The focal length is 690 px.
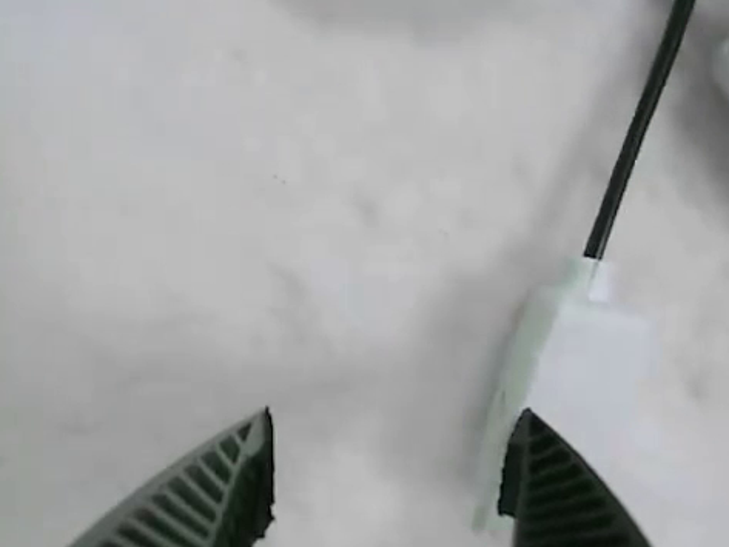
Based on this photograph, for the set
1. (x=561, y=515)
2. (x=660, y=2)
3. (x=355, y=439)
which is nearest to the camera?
(x=561, y=515)

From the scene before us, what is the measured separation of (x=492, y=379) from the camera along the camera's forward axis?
6.28 inches

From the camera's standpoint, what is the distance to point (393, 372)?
6.35 inches

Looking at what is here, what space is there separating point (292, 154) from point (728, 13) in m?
0.091

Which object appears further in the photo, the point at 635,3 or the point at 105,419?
the point at 105,419

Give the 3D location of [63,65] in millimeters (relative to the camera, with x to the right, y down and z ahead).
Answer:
(-68, -47, 157)

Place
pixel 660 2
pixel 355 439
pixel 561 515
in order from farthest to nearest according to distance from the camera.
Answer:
pixel 355 439, pixel 660 2, pixel 561 515

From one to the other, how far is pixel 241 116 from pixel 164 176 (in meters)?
0.023

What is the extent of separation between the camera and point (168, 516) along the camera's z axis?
0.095 m

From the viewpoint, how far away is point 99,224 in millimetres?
162

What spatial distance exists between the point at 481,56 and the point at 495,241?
0.039 metres

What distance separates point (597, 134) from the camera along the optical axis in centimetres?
14.9

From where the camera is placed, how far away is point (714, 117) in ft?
0.481

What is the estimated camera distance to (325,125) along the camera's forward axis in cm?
15.4

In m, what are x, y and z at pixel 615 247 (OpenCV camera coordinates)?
(0.053, -0.005, 0.153)

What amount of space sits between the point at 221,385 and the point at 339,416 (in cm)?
3.0

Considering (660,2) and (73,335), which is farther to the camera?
(73,335)

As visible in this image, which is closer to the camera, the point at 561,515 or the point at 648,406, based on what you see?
the point at 561,515

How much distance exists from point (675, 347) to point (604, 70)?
6.0 cm

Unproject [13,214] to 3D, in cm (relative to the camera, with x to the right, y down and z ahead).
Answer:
(-8.5, -1.4, 16.4)

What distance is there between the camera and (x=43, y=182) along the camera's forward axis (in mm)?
162

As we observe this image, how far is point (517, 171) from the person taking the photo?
15.2cm
